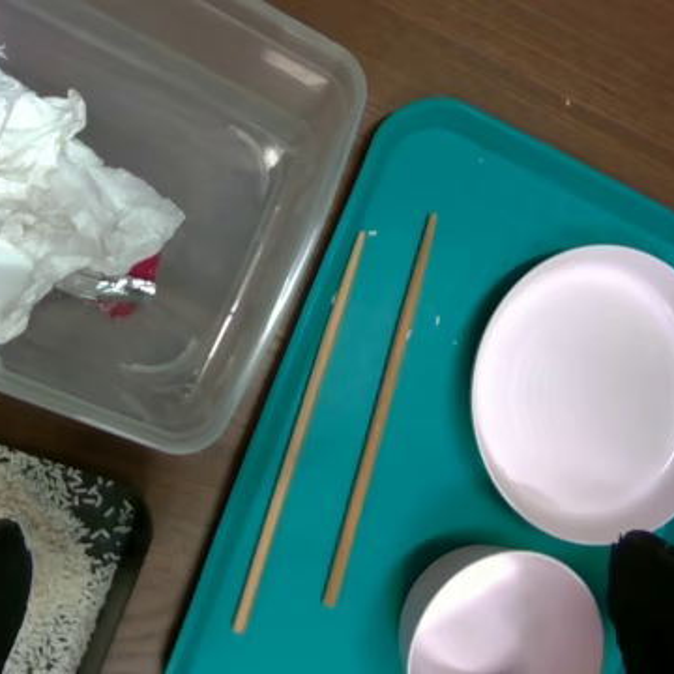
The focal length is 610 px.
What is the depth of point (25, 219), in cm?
27.1
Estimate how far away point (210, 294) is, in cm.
34.3
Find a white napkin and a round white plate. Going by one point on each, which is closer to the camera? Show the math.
White napkin: pixel (6, 212), depth ~ 26.8 cm
Round white plate: pixel (601, 395), depth ~ 39.4 cm
Comparison: 26.8 < 39.4
Closer: white napkin
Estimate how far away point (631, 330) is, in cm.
40.0
